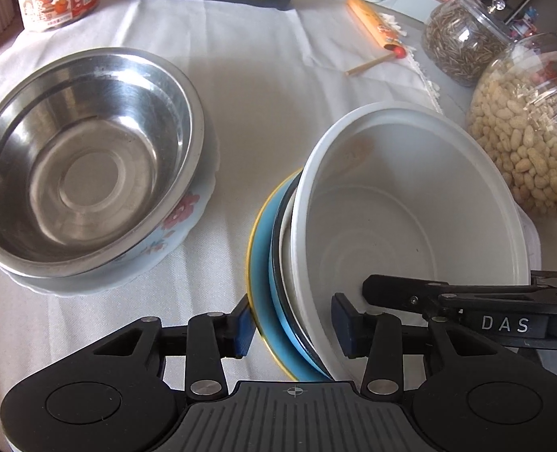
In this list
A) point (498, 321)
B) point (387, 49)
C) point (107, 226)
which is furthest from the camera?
point (387, 49)

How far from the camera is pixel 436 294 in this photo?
0.131m

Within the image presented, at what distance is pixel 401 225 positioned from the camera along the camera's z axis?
6.94 inches

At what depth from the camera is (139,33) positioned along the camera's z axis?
269 mm

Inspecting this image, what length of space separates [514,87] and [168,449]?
44.5 cm

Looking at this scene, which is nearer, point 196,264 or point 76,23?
point 196,264

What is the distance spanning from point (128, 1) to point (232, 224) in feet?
1.185

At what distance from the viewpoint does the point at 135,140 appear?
8.20 inches

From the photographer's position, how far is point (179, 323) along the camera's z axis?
18.5 centimetres

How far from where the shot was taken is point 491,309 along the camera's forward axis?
0.311ft

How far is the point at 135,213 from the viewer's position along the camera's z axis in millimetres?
193

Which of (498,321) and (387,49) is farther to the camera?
(387,49)

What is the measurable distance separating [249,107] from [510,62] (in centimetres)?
35.3

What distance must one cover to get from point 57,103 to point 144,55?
0.265ft

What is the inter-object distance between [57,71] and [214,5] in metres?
0.259

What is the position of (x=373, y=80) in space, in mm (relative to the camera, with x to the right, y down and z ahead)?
(119, -188, 340)

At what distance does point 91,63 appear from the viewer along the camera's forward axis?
0.171 meters

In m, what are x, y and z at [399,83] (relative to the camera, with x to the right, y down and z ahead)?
(0.164, -0.197, 0.355)

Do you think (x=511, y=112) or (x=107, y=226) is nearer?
(x=107, y=226)

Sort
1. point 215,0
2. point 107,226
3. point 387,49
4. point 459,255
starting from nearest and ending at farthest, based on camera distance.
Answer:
1. point 459,255
2. point 107,226
3. point 215,0
4. point 387,49

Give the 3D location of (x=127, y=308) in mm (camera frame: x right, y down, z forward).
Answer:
(-102, 55, 178)

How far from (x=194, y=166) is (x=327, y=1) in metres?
0.454

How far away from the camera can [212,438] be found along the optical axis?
0.044 m
